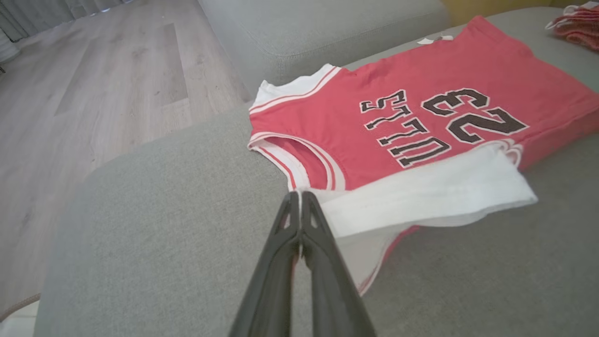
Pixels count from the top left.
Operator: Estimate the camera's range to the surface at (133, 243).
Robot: 23.5 centimeters
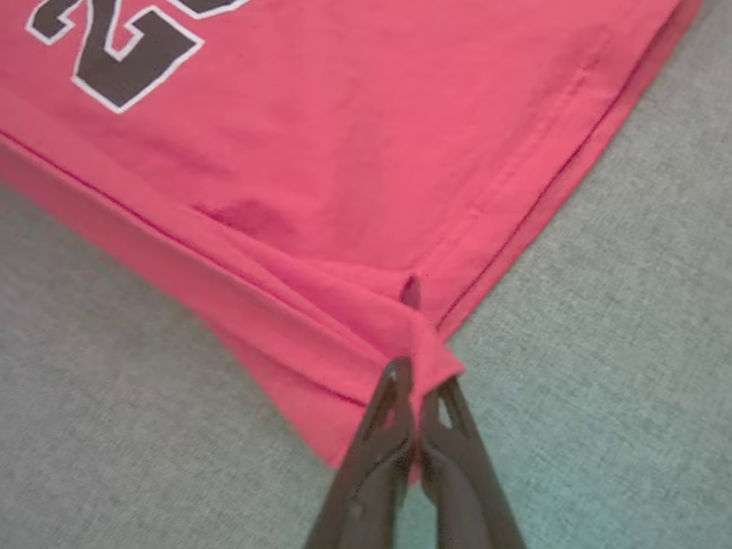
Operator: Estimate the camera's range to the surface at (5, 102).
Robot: 17.3 centimeters
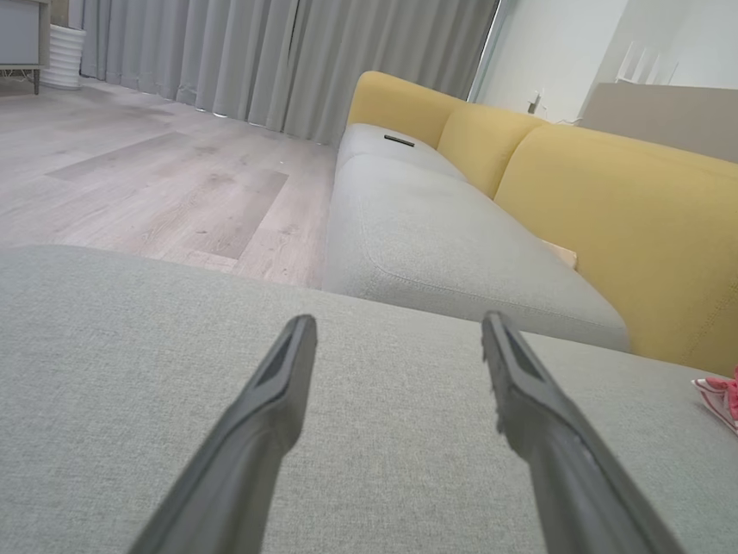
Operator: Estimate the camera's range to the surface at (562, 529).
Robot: 5.9 centimeters
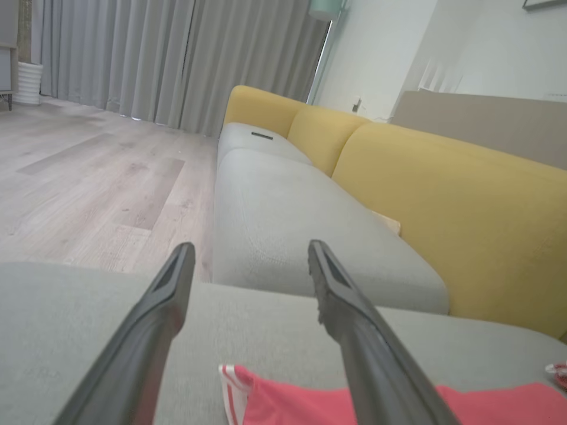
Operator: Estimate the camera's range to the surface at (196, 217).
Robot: 141.1 centimeters
